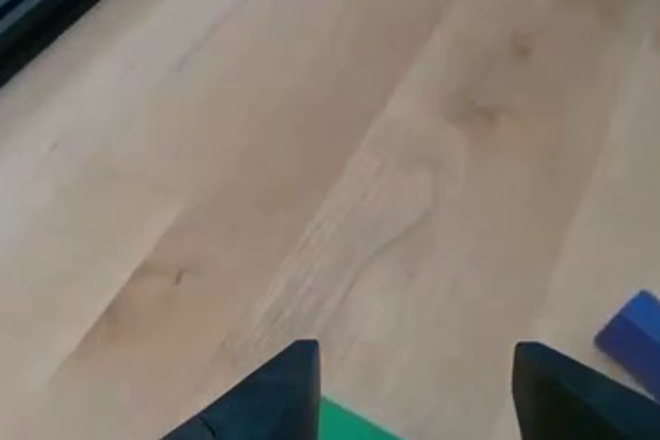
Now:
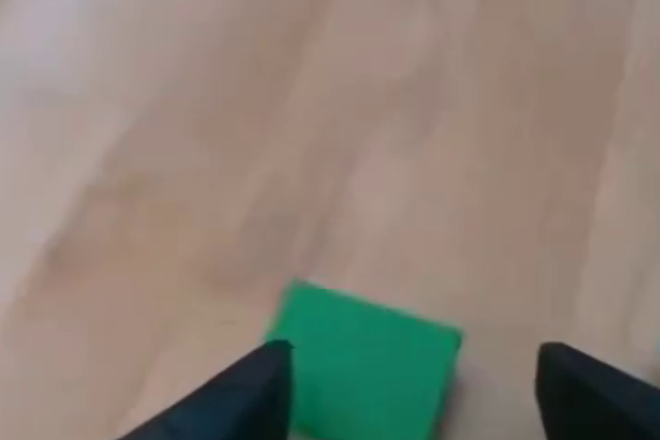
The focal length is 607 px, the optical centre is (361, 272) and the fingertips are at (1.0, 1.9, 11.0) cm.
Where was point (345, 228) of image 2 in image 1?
[339, 344]
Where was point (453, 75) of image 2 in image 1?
[440, 232]
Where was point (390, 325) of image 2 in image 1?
[361, 429]
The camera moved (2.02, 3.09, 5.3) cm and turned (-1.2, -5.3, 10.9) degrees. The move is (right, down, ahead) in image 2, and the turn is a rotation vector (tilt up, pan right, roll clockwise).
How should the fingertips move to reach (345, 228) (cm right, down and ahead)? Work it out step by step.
Same point in image 1: (339, 344)
Lens distortion: small
With the camera's turn undone = (339, 344) rotated by (1.2, 5.3, -10.9) degrees = (408, 329)
Parallax in y = 329 − 228 = 101 px
Pixels from centre = 329 − 272 = 57 px
Depth = (focal length × move down − pixels from centre × move ahead) / parallax = (607 × 3.09 − 57 × 5.3) / 101 = (1875.63 − 302.1) / 101 = 1573.53 / 101 = 15.6 cm
Right of the camera = (x − centre x) × depth / focal length = (345 − 361) × 15.6 / 607 = -0.4 cm
Down from the camera = (y − centre y) × depth / focal length = (228 − 272) × 15.6 / 607 = -1.1 cm
From the fingertips = (right, down, depth) − fingertips = (-0.4, -1.1, 15.6) − (1.0, 1.9, 11.0) = (-1.4, -3.0, 4.6) cm
Would closing now pinch that exact spot? no
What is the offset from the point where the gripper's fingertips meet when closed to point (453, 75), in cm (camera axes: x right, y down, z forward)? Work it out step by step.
Same point in image 1: (440, 232)
Lens distortion: small
With the camera's turn undone = (440, 232) rotated by (1.2, 5.3, -10.9) degrees = (487, 199)
Parallax in y = 199 − 75 = 124 px
Pixels from centre = 199 − 272 = -73 px
Depth = (focal length × move down − pixels from centre × move ahead) / parallax = (607 × 3.09 − (-73) × 5.3) / 124 = (1875.63 − (-386.9)) / 124 = 2262.53 / 124 = 18.2 cm
Right of the camera = (x − centre x) × depth / focal length = (453 − 361) × 18.2 / 607 = 2.8 cm
Down from the camera = (y − centre y) × depth / focal length = (75 − 272) × 18.2 / 607 = -5.9 cm
From the fingertips = (right, down, depth) − fingertips = (2.8, -5.9, 18.2) − (1.0, 1.9, 11.0) = (1.8, -7.8, 7.2) cm
Would closing now pinch that exact spot? no
